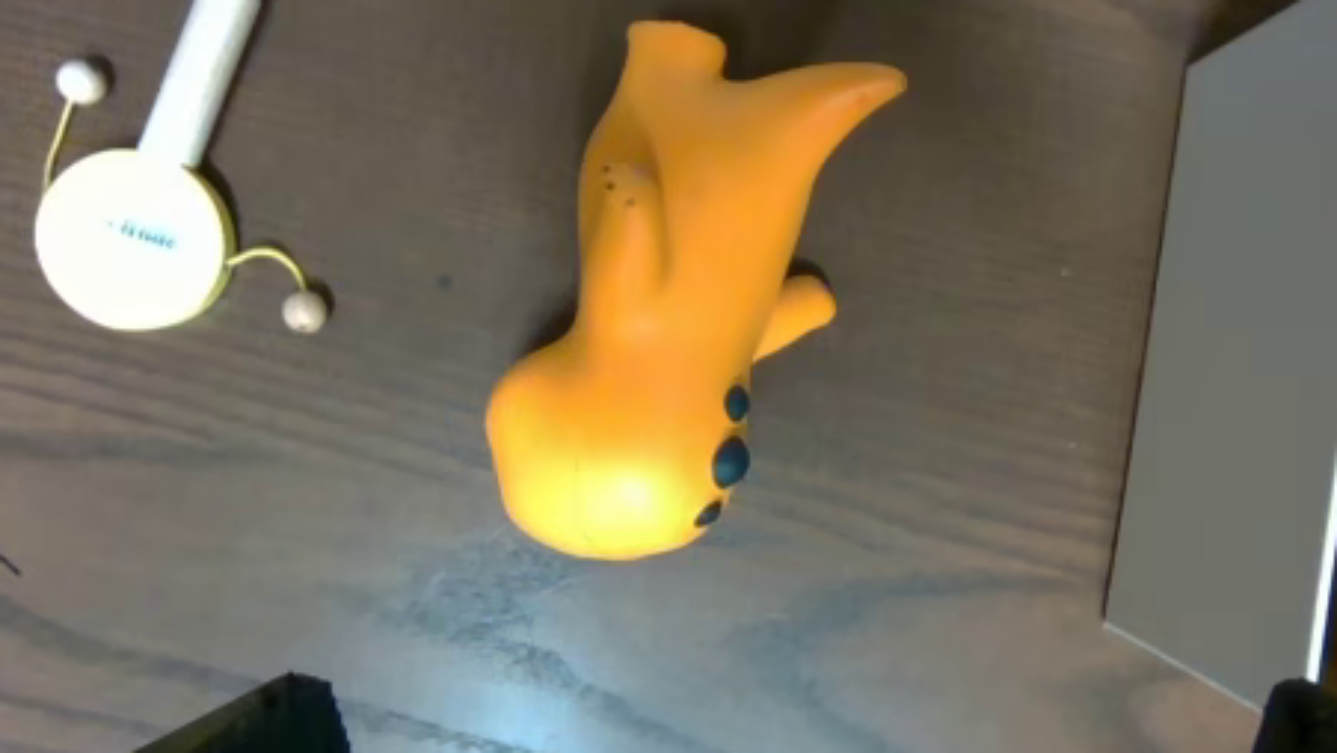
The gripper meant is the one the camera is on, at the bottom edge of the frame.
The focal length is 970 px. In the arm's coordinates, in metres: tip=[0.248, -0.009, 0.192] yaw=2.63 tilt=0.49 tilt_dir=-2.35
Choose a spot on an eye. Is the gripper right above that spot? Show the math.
Eye: at (733, 458)
Going straight down, the gripper lands at: (695, 531)
Error right in the image ≈ 0.009 m
Error up in the image ≈ 0.018 m
Image right, in the arm's axes = (cos(yaw), sin(yaw)) = (cos(2.63), sin(2.63)) = (-0.872, 0.490)
Image up, in the arm's axes = (-sin(yaw), cos(yaw)) = (-0.490, -0.872)
Move = error right × image right + error up × image up = 0.009 × (-0.872, 0.490) + 0.018 × (-0.490, -0.872) = (-0.017, -0.011) m
New position = tip + move = (0.248, -0.009) + (-0.017, -0.011) = (0.231, -0.020) m
Distance to move = √((-0.017)² + (-0.011)²) = 0.02025 m
Lined up (within 0.02 m)? 0.02025 ≥ 0.02, so no
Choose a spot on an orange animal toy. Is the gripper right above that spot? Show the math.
Orange animal toy: at (621, 404)
Going straight down, the gripper lands at: (695, 531)
Error right in the image ≈ -0.019 m
Error up in the image ≈ 0.032 m
Image right, in the arm's axes = (cos(yaw), sin(yaw)) = (cos(2.63), sin(2.63)) = (-0.872, 0.490)
Image up, in the arm's axes = (-sin(yaw), cos(yaw)) = (-0.490, -0.872)
Move = error right × image right + error up × image up = -0.019 × (-0.872, 0.490) + 0.032 × (-0.490, -0.872) = (0.001, -0.037) m
New position = tip + move = (0.248, -0.009) + (0.001, -0.037) = (0.249, -0.046) m
Distance to move = √(0.001² + (-0.037)²) = 0.037 m
Lined up (within 0.02 m)? 0.037 ≥ 0.02, so no
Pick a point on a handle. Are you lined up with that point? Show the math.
Handle: at (214, 37)
Going straight down, the gripper lands at: (695, 531)
Error right in the image ≈ -0.134 m
Error up in the image ≈ 0.132 m
Image right, in the arm's axes = (cos(yaw), sin(yaw)) = (cos(2.63), sin(2.63)) = (-0.872, 0.490)
Image up, in the arm's axes = (-sin(yaw), cos(yaw)) = (-0.490, -0.872)
Move = error right × image right + error up × image up = -0.134 × (-0.872, 0.490) + 0.132 × (-0.490, -0.872) = (0.052, -0.181) m
New position = tip + move = (0.248, -0.009) + (0.052, -0.181) = (0.300, -0.190) m
Distance to move = √(0.052² + (-0.181)²) = 0.188 m
Lined up (within 0.02 m)? 0.188 ≥ 0.02, so no
